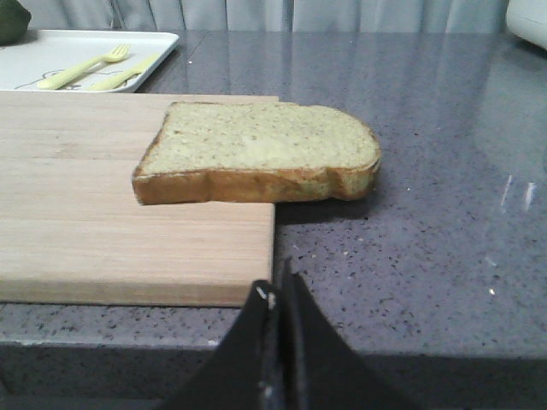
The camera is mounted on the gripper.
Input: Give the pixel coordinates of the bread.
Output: [261, 149]
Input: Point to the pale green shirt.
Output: I'd need a view that shows the pale green shirt, and this one doesn't.
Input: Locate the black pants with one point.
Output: I can't tell, because I don't see any black pants.
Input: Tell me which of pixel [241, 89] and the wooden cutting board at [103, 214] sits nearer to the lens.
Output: the wooden cutting board at [103, 214]
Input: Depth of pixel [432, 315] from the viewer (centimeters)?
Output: 18.9 cm
